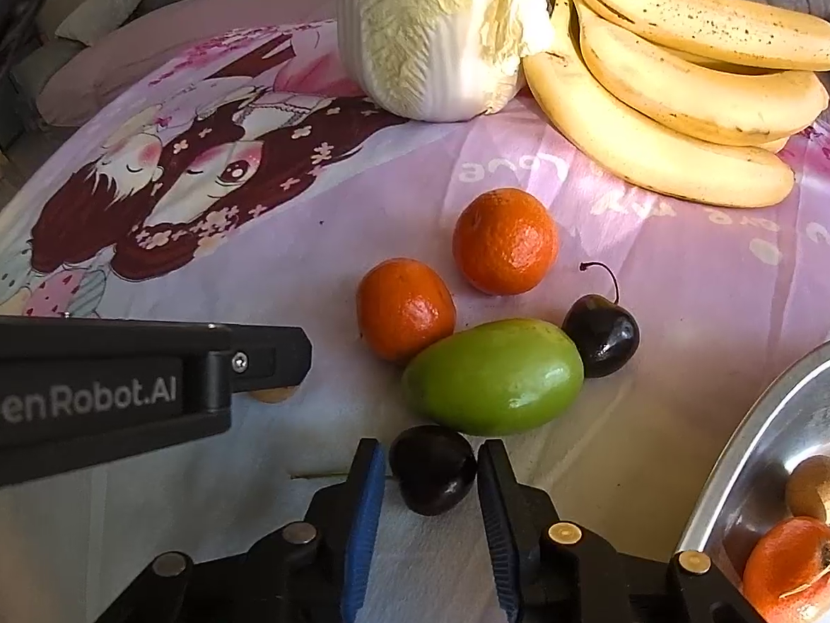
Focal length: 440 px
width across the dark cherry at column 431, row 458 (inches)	1
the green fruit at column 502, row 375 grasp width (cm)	3
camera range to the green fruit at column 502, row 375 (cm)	12
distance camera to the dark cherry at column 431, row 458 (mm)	118
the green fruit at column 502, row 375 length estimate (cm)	6
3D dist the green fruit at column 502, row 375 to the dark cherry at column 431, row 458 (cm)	3
